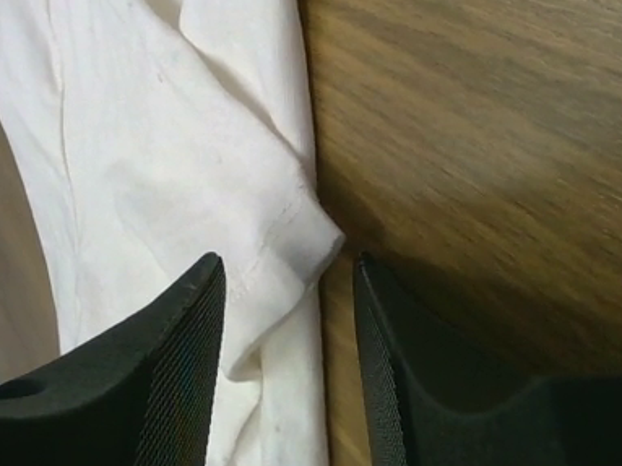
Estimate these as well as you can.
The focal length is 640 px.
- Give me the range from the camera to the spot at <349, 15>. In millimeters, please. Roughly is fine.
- I'd say 133 millimeters.
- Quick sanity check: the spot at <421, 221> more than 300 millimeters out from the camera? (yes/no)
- no
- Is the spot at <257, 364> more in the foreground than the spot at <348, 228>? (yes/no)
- no
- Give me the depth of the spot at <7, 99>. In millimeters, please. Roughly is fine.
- Approximately 295 millimeters.
